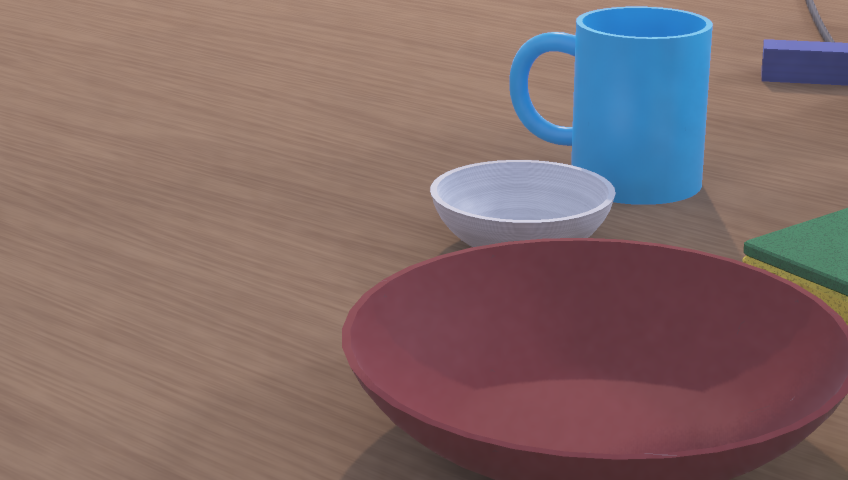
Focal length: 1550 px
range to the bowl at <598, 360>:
597 millimetres
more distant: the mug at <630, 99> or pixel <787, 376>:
the mug at <630, 99>
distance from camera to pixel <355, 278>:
685 millimetres
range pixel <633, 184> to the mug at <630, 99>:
44 millimetres
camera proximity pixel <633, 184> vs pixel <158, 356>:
pixel <158, 356>
